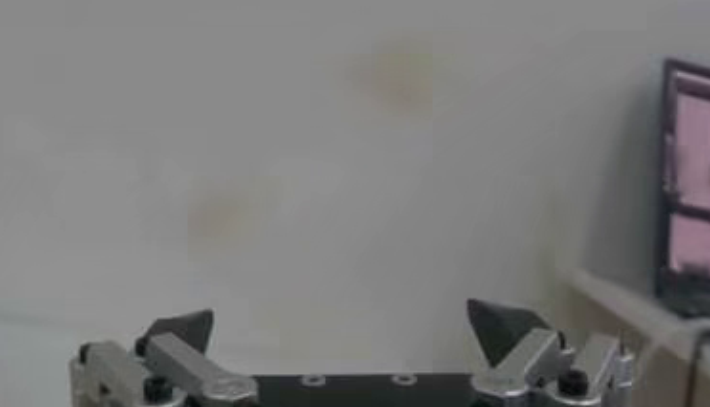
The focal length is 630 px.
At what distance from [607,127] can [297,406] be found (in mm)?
665

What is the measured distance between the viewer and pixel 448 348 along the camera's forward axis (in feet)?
2.425

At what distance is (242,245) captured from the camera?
0.662 meters

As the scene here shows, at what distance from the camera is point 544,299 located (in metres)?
0.757

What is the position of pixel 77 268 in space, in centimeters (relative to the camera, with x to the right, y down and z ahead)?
(-28.3, 6.6, 62.7)

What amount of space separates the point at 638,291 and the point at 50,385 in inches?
24.24

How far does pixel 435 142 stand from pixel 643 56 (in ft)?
0.870

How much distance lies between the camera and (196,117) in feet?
2.064

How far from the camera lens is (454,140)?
69.6 centimetres

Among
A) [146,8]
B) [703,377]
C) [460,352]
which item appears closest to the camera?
[703,377]

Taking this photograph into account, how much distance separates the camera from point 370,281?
0.702m

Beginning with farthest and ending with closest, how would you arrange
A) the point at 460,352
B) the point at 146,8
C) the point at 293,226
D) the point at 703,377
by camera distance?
the point at 460,352, the point at 293,226, the point at 146,8, the point at 703,377

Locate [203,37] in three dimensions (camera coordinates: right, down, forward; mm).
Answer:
(-152, -167, 617)

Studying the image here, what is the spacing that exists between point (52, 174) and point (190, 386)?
524 mm

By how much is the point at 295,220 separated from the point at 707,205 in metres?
0.440

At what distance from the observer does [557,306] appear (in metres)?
0.763

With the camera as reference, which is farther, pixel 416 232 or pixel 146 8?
pixel 416 232

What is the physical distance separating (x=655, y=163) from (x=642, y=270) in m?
0.129

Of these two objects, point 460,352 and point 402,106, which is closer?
point 402,106

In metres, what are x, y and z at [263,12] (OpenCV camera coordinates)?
(-0.094, -0.194, 0.625)

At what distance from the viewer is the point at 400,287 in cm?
71.2

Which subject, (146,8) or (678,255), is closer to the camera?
(146,8)

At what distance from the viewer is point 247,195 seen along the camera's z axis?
65.4cm
